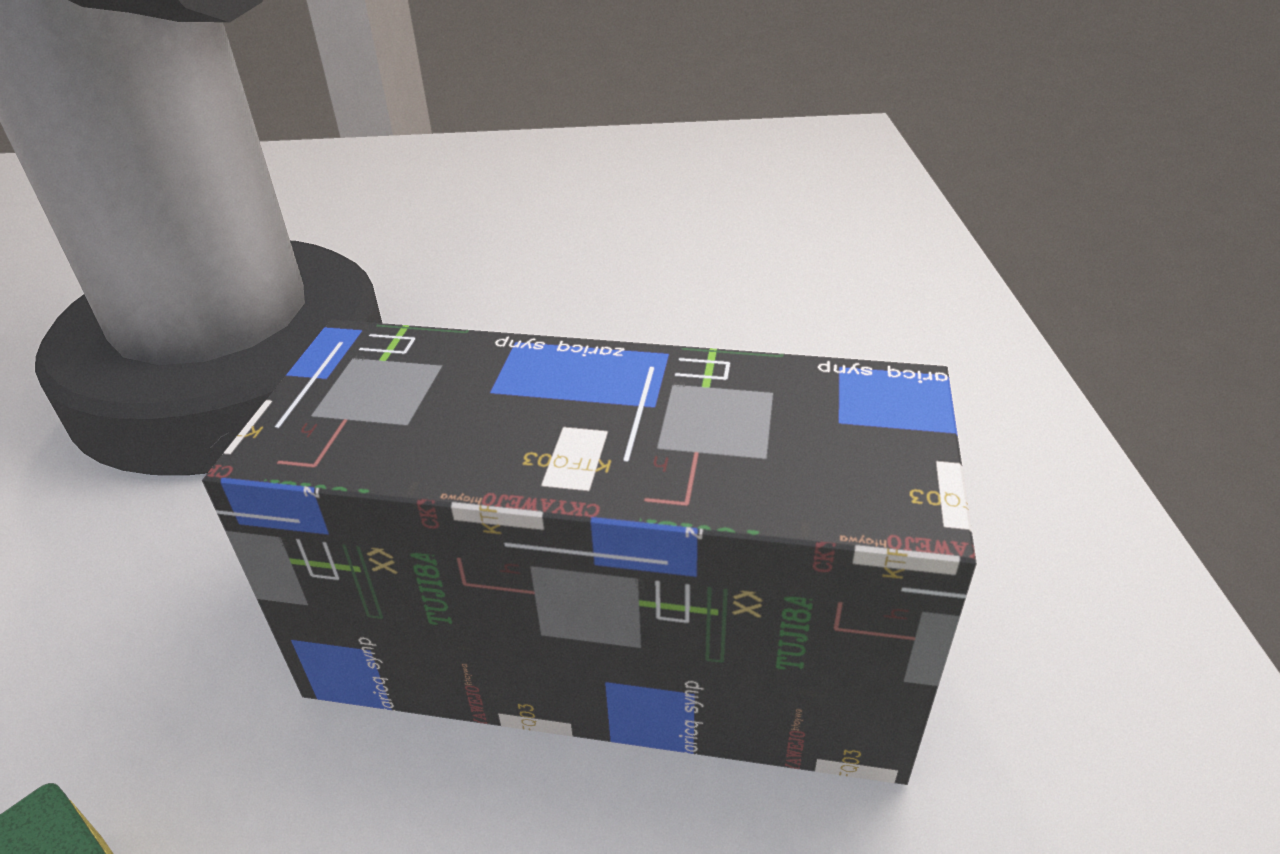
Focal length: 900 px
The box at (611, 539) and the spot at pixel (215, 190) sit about 210mm from each other.
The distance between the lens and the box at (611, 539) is 196mm.
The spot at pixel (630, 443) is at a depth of 212mm.
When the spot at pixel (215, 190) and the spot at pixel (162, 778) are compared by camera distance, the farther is the spot at pixel (215, 190).
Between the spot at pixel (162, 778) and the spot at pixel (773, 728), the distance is 166mm.
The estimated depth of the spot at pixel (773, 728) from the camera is 231mm.
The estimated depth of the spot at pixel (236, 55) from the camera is 3121mm.
